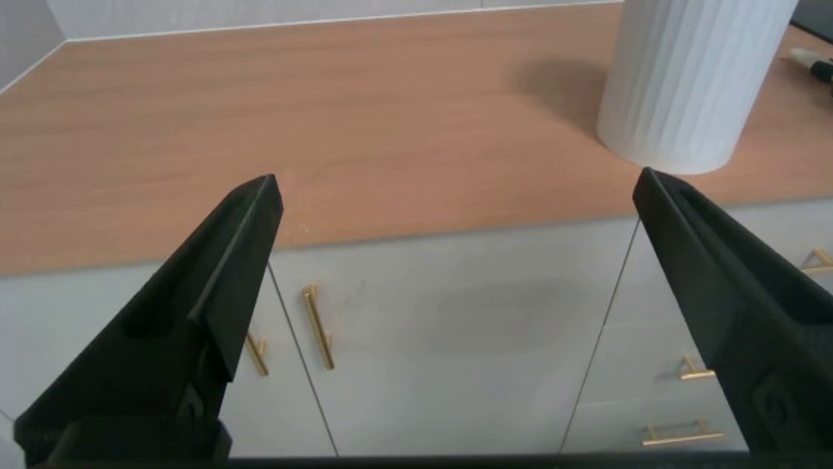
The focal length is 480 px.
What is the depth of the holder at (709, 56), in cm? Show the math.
Real size ≈ 12.9 cm
Endpoints: (619, 34), (767, 71)
Size in pixels = √((767 - 619)² + (71 - 34)²) = 153 px
Distance = focal length × real size / size in pixels = 480 × 12.9 / 153 = 40.5 cm
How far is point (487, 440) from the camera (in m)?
0.867
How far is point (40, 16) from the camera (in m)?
0.794
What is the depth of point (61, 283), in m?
0.436
